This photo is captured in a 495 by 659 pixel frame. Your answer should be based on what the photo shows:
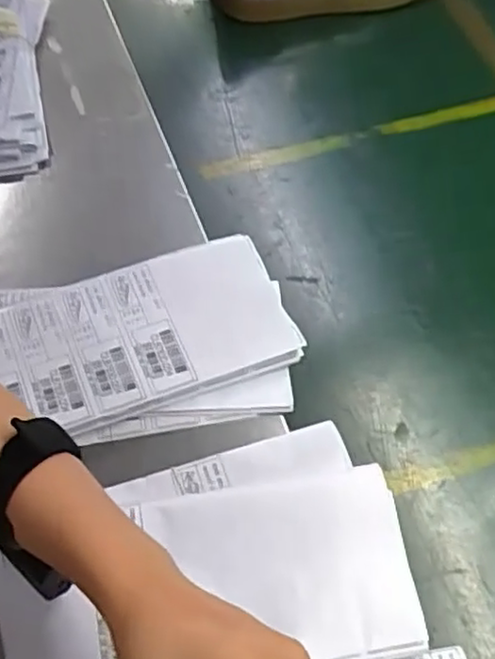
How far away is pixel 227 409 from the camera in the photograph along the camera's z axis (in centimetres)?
51.4

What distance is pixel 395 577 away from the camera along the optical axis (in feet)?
1.42

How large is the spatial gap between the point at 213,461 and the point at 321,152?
1.225ft

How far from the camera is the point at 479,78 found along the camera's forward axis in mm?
859

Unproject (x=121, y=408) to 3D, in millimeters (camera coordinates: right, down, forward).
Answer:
(-92, 58, 500)

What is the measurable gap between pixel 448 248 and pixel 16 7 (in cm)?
49.1

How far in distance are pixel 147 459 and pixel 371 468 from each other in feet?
0.52

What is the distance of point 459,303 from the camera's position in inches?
24.21

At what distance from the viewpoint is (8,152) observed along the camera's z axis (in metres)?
0.64

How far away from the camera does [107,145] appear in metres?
0.66

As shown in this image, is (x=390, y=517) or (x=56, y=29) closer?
(x=390, y=517)

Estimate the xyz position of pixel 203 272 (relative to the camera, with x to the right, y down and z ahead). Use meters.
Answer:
(-0.036, -0.045, 0.563)

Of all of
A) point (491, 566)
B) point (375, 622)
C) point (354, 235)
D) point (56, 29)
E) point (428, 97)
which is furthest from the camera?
point (428, 97)

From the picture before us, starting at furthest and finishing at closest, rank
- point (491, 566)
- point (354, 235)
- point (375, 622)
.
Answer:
point (354, 235) → point (491, 566) → point (375, 622)

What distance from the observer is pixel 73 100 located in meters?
0.70

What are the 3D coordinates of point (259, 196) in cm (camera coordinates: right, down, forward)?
(1.1, -12.4, 67.3)

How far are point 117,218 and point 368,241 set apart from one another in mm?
228

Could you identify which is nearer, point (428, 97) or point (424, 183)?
point (424, 183)

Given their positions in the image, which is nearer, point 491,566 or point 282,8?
point 491,566

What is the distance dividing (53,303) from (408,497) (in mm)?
309

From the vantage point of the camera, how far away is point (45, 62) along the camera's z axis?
2.412ft

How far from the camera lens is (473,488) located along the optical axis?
20.44 inches
